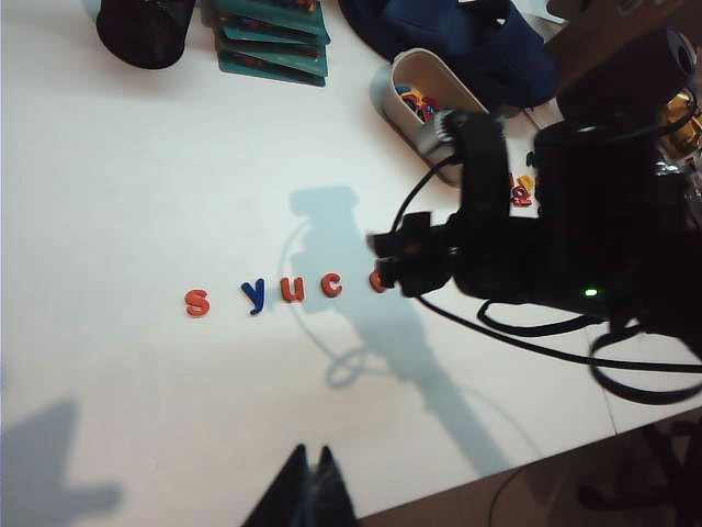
Operator: For my depth test, please say which of point column 230, row 121 and point column 595, row 280 is the farther object. Reply in plain English.
Robot: Of point column 230, row 121 and point column 595, row 280, the camera is farther from point column 230, row 121.
Operator: what is the distance from camera to point column 634, row 381 minus the distance to point column 135, row 169
Reply in plain English.
Robot: With point column 135, row 169 set to zero depth, point column 634, row 381 sits at 23.7 centimeters.
Operator: Say which is more distant from the camera: point column 2, row 407 or point column 258, row 384. Reply in plain English.
Robot: Given point column 2, row 407 and point column 258, row 384, the farther one from the lens is point column 258, row 384.
Operator: Point column 229, row 299 is how far from the camera? Reply in plain English.
Robot: In this image, the depth of point column 229, row 299 is roughly 47.3 centimeters.
Operator: How distant is point column 634, row 381 from point column 229, row 299? Reply in plain English.
Robot: As the crow flies, point column 229, row 299 to point column 634, row 381 is 57.7 centimeters.
